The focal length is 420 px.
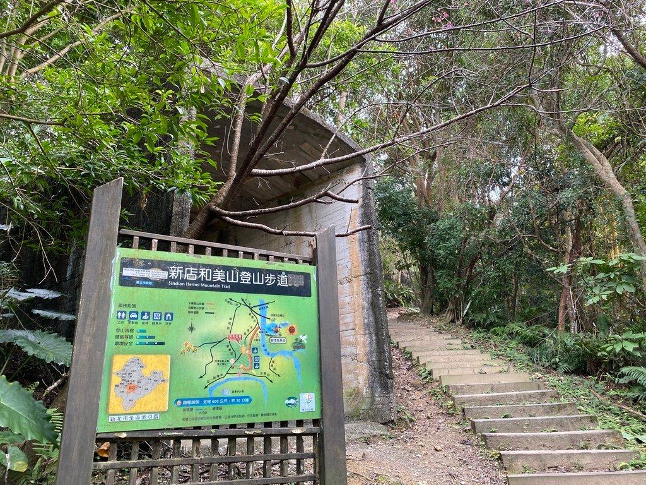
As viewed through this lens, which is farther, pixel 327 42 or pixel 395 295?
pixel 395 295

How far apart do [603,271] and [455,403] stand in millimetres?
3357

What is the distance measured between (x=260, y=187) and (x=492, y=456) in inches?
209

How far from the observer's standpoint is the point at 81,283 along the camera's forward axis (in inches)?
84.4

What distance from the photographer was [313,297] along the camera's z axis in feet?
9.20

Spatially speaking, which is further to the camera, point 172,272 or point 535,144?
point 535,144

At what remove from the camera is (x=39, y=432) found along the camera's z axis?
2268mm

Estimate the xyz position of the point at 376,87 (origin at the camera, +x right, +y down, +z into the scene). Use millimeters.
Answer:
(1065, -3059, 8203)

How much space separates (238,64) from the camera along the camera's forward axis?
392cm

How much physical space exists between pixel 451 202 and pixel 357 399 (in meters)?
7.94

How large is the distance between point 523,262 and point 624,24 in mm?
5654

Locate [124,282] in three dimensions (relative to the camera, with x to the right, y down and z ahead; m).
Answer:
(-1.07, 0.22, 2.23)

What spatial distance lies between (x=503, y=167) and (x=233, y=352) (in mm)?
9164

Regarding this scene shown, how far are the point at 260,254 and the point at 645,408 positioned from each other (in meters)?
5.53

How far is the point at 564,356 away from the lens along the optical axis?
6.88 m

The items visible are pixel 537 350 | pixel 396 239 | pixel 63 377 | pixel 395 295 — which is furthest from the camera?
pixel 395 295

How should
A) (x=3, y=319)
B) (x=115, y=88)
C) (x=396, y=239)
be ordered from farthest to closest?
(x=396, y=239) > (x=3, y=319) > (x=115, y=88)

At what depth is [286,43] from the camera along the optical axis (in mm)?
5129

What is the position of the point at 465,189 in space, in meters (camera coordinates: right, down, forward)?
(3.59, -1.35, 10.49)

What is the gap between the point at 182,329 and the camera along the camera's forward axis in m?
2.31

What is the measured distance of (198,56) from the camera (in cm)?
303

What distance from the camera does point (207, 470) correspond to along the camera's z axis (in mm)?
3023
